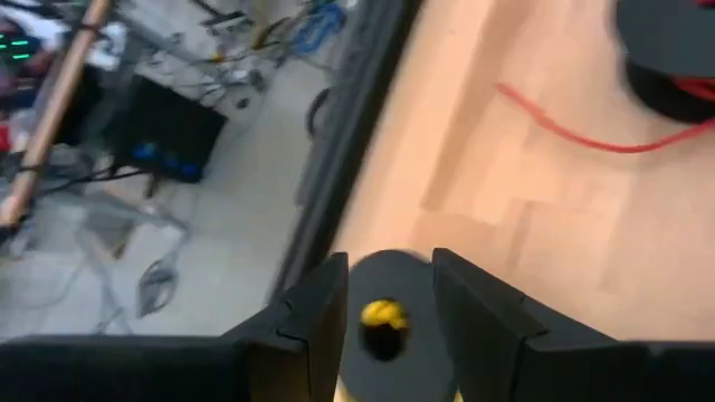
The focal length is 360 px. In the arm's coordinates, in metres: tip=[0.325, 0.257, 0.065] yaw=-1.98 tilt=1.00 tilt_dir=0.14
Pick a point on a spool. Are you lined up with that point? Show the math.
Spool: at (666, 27)
Going straight down, the gripper lands at: (482, 300)
Error right in the image ≈ 0.086 m
Error up in the image ≈ 0.068 m
Image right, in the arm's axes = (cos(yaw), sin(yaw)) = (cos(-1.98), sin(-1.98)) = (-0.398, -0.917)
Image up, in the arm's axes = (-sin(yaw), cos(yaw)) = (0.917, -0.398)
Move = error right · image right + error up · image up = 0.086 · (-0.398, -0.917) + 0.068 · (0.917, -0.398) = (0.028, -0.106) m
New position = tip + move = (0.325, 0.257) + (0.028, -0.106) = (0.353, 0.151) m
Length of the move = √(0.028² + (-0.106)²) = 0.110 m
Lined up (within 0.02 m)? 0.110 ≥ 0.02, so no
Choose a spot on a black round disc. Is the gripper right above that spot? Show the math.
Black round disc: at (391, 275)
Going straight down, the gripper lands at: (482, 300)
Error right in the image ≈ -0.026 m
Error up in the image ≈ 0.009 m
Image right, in the arm's axes = (cos(yaw), sin(yaw)) = (cos(-1.98), sin(-1.98)) = (-0.398, -0.917)
Image up, in the arm's axes = (-sin(yaw), cos(yaw)) = (0.917, -0.398)
Move = error right · image right + error up · image up = -0.026 · (-0.398, -0.917) + 0.009 · (0.917, -0.398) = (0.019, 0.020) m
New position = tip + move = (0.325, 0.257) + (0.019, 0.020) = (0.344, 0.277) m
Length of the move = √(0.019² + 0.020²) = 0.028 m
Lined up (within 0.02 m)? 0.028 ≥ 0.02, so no
